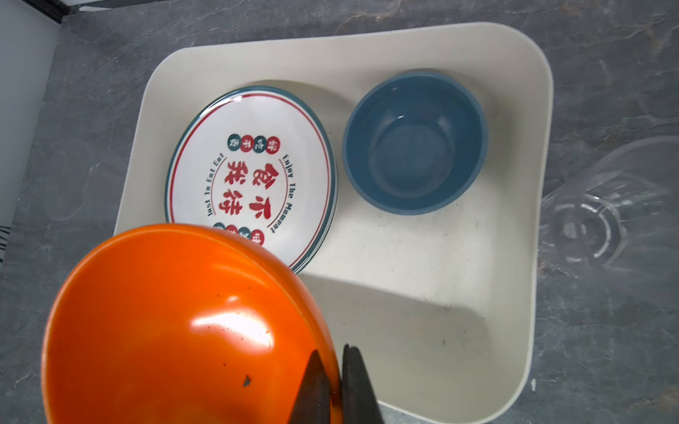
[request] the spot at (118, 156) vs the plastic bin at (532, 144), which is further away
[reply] spot at (118, 156)
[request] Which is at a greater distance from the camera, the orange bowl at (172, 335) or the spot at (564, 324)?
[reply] spot at (564, 324)
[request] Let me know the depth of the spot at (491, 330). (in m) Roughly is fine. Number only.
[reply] 0.21
